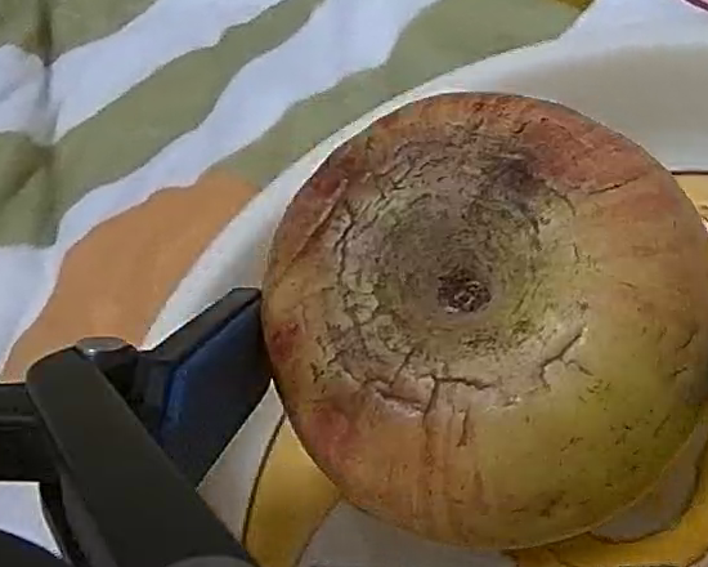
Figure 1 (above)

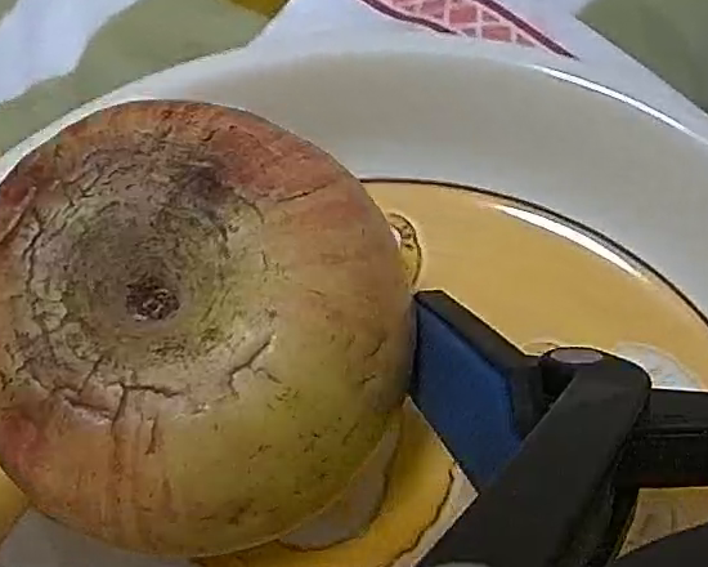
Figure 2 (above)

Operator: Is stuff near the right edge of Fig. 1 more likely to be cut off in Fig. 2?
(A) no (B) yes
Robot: A
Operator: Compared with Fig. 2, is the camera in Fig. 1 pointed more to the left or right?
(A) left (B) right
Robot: A
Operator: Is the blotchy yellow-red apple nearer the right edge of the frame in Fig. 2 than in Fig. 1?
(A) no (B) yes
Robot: A
